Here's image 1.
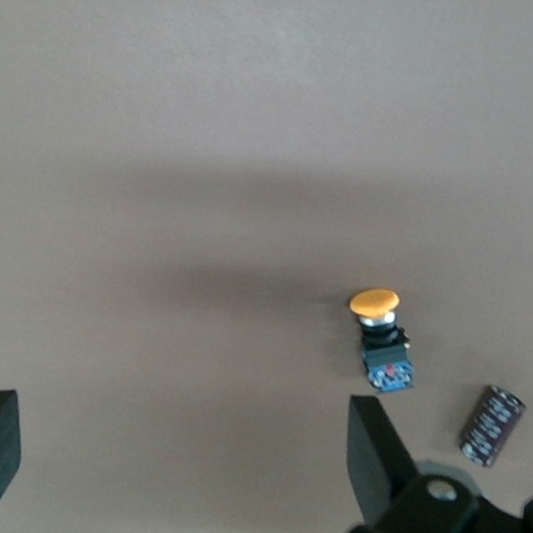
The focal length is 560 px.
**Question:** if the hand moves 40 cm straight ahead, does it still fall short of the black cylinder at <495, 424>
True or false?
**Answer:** false

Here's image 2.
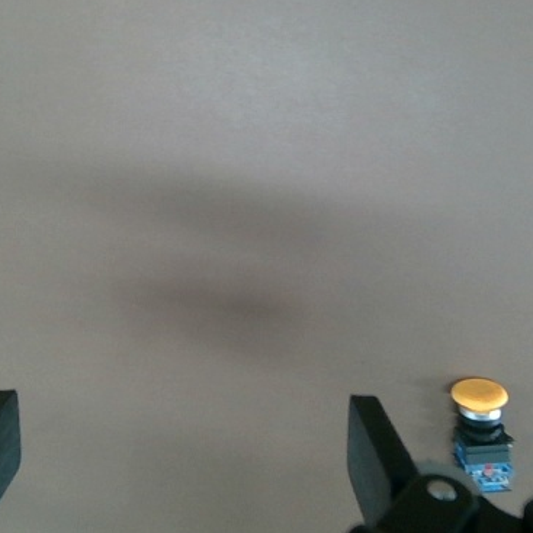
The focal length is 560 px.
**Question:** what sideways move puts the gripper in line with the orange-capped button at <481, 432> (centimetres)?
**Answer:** Compared with the fingertips, the orange-capped button at <481, 432> sits off to the side by 20.5 cm right.

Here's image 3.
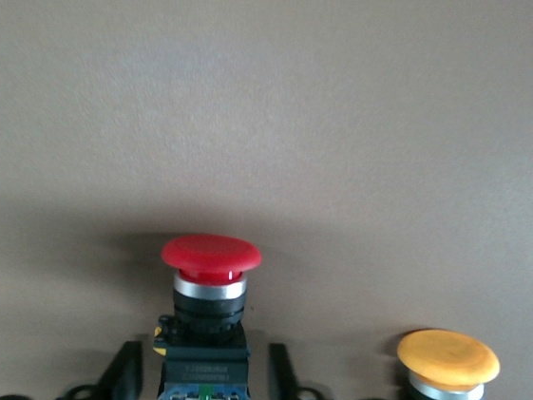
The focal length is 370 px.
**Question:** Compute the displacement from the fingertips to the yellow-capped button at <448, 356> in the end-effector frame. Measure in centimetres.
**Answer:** The displacement from the fingertips to the yellow-capped button at <448, 356> in the end-effector frame is 10.5 cm right, 0.5 cm up and 0.6 cm back.

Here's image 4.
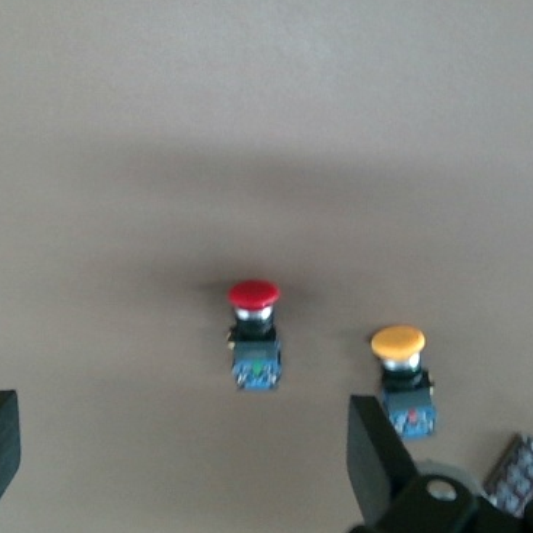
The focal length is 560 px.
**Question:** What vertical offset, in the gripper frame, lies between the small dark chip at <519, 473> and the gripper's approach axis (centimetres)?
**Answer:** The up/down move of the end effector in its own frame that lines it up with the small dark chip at <519, 473> is 17.7 cm down.

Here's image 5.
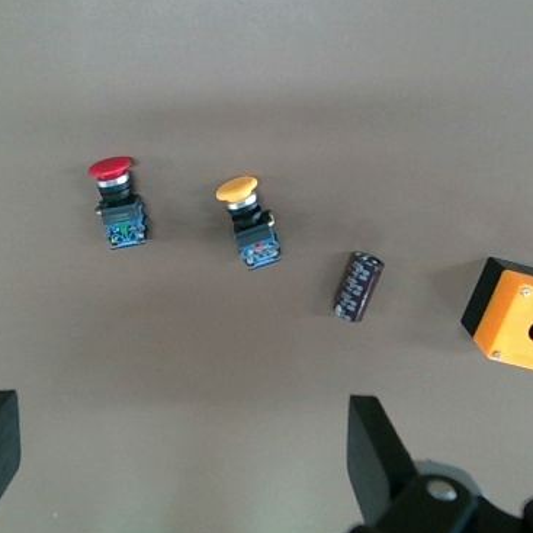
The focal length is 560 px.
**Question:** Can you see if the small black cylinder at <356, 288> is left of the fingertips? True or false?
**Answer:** false

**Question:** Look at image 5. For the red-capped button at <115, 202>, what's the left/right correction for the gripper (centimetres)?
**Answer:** The side offset from the fingertips to the red-capped button at <115, 202> works out to 8.5 cm left.

